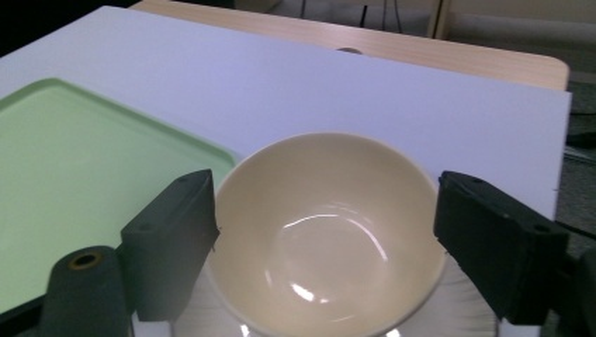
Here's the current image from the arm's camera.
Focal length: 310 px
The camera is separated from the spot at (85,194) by 11 in.
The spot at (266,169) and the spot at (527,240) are 6 in apart.
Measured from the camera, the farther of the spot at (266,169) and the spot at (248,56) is the spot at (248,56).
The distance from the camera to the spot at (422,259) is 7 in.
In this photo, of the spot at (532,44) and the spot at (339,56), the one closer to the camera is the spot at (339,56).
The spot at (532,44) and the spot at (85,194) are 68 in apart.
